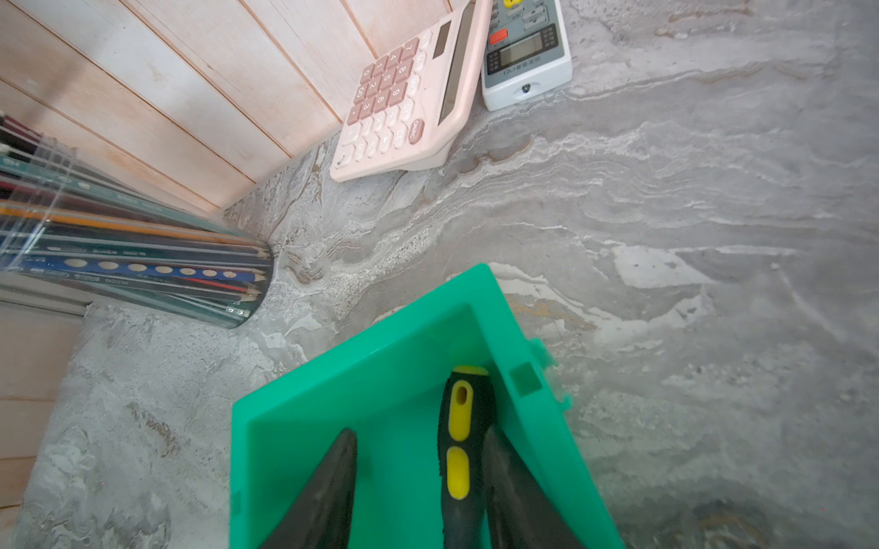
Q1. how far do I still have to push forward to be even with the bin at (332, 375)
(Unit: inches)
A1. 1.1

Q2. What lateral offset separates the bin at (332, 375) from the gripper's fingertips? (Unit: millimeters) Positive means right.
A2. -37

